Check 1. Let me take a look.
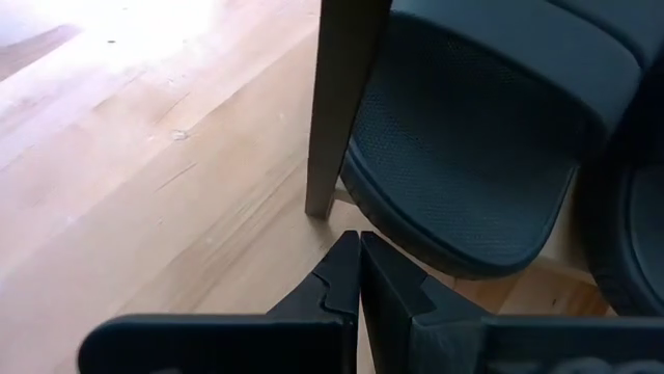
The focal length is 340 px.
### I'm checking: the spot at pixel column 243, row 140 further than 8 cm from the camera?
yes

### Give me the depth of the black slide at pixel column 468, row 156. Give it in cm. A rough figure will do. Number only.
12

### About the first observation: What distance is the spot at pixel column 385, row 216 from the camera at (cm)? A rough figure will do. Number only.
11

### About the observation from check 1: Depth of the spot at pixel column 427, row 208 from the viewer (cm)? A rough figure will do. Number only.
11

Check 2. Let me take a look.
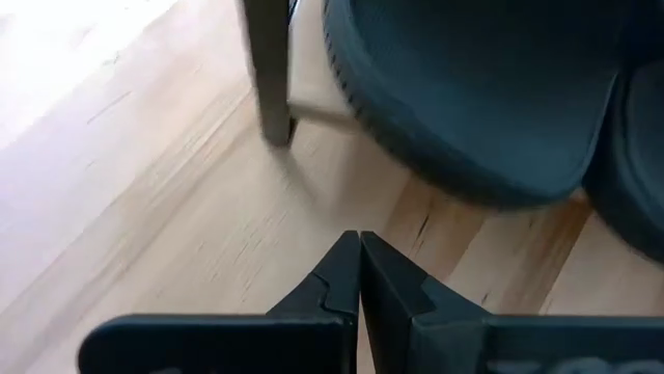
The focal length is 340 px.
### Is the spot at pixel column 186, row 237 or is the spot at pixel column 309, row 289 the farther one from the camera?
spot at pixel column 186, row 237

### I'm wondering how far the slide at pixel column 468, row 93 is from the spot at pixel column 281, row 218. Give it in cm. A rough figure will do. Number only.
9

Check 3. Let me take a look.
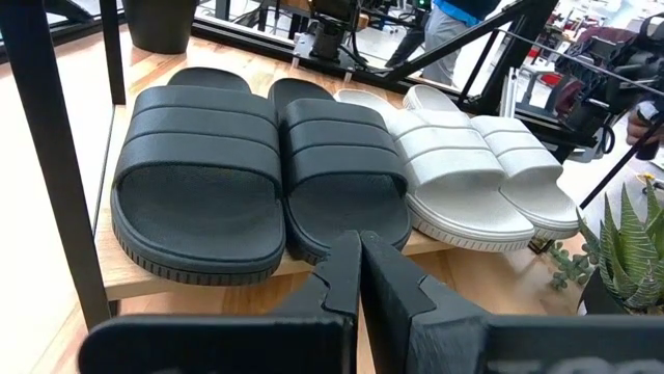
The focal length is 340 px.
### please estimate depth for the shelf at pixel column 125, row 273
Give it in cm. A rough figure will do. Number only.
17

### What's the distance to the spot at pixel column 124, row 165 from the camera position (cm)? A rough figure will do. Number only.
18

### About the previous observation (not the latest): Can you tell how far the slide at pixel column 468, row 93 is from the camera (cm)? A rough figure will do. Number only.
9

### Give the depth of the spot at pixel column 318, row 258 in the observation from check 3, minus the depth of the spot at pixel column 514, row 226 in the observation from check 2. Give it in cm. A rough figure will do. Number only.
3

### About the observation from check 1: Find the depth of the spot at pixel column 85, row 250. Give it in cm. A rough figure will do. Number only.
16

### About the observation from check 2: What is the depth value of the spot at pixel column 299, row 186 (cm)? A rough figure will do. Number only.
15

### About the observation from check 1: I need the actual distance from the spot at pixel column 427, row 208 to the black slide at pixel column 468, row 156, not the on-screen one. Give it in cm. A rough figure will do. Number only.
3

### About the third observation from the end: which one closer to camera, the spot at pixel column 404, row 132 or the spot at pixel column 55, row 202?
spot at pixel column 404, row 132

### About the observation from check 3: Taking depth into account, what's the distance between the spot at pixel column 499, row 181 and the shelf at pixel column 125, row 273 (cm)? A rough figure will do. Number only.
28

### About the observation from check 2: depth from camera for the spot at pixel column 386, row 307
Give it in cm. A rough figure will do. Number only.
7

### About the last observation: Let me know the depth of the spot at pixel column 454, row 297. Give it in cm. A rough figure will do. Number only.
6

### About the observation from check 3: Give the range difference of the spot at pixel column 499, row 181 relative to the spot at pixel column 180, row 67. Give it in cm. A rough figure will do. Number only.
-23

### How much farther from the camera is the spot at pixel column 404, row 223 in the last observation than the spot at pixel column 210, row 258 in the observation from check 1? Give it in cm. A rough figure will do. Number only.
7

